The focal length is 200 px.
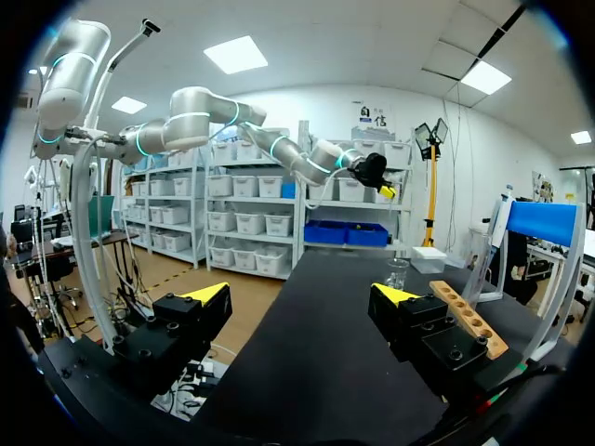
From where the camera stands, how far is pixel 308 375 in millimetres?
205

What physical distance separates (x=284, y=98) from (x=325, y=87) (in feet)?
2.024

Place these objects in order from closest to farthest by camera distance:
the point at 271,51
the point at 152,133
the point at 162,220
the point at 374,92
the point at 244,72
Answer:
the point at 152,133, the point at 271,51, the point at 244,72, the point at 374,92, the point at 162,220

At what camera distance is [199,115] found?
430mm

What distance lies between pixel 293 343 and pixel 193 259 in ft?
8.232

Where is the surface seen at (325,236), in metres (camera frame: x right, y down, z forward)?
(0.241, 0.189, 1.919)

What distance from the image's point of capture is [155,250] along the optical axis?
8.172 ft

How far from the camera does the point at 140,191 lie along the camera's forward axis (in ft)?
8.423

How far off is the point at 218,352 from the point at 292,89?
10.177 ft

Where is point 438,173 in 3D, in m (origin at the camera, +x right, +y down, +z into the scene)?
(1.797, -0.576, 2.074)

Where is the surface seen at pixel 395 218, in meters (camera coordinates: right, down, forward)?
(1.201, 0.021, 2.305)

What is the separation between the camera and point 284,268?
2.216 meters

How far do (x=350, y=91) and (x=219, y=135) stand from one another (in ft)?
6.667

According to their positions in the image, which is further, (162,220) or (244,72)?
(162,220)

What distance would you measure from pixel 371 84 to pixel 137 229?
175.76 inches

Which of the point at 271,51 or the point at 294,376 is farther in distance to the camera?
the point at 271,51

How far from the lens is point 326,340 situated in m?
0.287

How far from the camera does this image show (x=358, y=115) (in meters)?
2.267

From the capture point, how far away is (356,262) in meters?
0.718

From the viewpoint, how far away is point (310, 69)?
78.07 inches

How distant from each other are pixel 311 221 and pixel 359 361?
85.16 inches

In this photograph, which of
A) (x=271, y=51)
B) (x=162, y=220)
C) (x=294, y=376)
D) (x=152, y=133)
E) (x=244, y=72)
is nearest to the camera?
(x=294, y=376)

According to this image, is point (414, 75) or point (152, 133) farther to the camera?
point (414, 75)
